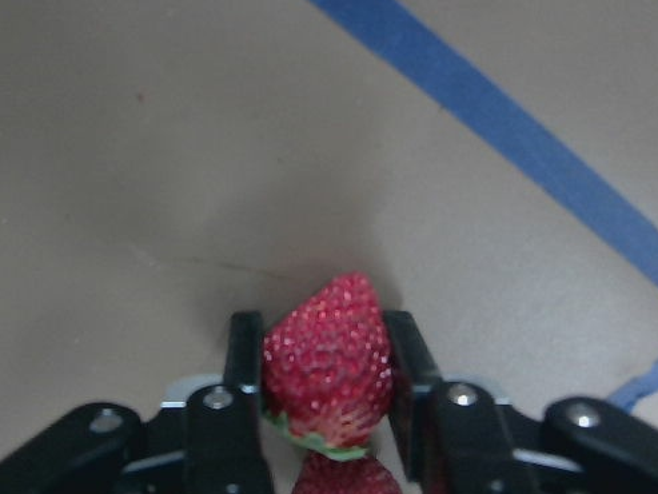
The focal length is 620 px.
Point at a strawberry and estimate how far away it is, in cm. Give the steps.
Position in the image: (324, 370)
Edges: (322, 290), (330, 457)
Span in the image = sqrt((330 - 322)^2 + (457 - 290)^2) = 167 px
Actual span ≈ 3.5 cm
Distance = focal length * actual span / span in the image = 620 * 3.5 / 167 = 13.0 cm
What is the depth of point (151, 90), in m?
0.123
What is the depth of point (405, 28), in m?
0.119
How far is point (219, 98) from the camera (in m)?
0.124
